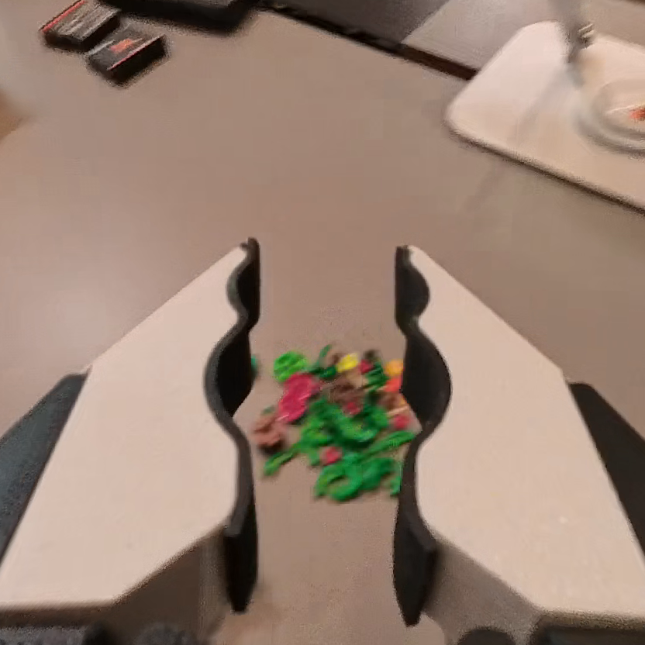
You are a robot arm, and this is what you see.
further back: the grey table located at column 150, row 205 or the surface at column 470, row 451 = The grey table located at column 150, row 205.
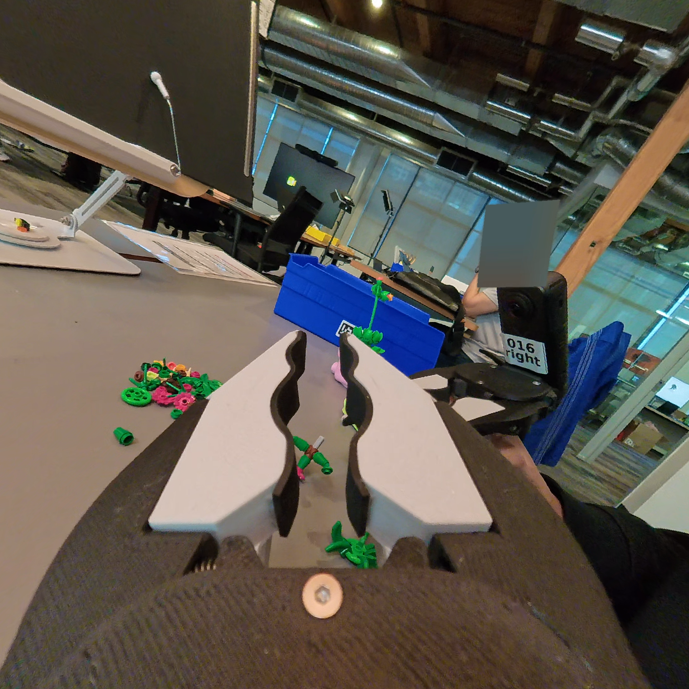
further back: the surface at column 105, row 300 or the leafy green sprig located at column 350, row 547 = The surface at column 105, row 300.
